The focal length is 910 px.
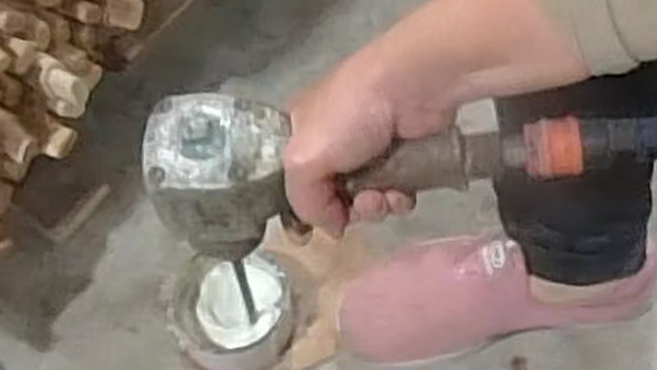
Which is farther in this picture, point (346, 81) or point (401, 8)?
point (401, 8)

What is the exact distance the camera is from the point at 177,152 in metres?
0.425

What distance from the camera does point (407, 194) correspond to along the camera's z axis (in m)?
0.453

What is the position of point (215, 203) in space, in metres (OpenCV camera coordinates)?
(-0.054, 0.009, 0.435)

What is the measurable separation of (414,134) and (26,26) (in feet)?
0.907

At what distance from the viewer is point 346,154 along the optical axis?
41.8 centimetres

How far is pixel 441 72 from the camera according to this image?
40.3 centimetres

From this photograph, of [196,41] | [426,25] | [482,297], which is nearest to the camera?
[426,25]

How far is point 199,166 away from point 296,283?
290 mm

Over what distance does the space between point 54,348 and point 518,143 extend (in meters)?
0.412

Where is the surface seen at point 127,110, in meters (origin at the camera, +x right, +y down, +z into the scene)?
(-0.170, -0.063, 0.775)

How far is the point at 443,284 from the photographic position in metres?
0.631

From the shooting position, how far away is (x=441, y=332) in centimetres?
63.8

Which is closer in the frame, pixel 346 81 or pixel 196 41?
pixel 346 81

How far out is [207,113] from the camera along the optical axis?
0.437 meters

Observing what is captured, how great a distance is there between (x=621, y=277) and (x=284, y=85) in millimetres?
328

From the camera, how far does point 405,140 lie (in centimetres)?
43.2

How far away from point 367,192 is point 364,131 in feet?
0.138

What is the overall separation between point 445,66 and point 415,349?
0.303 meters

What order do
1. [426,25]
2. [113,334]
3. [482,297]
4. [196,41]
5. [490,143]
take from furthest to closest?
[196,41] → [113,334] → [482,297] → [490,143] → [426,25]

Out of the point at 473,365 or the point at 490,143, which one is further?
the point at 473,365

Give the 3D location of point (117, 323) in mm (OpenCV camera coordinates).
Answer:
(-159, 104, 694)

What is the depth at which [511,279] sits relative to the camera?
24.03 inches
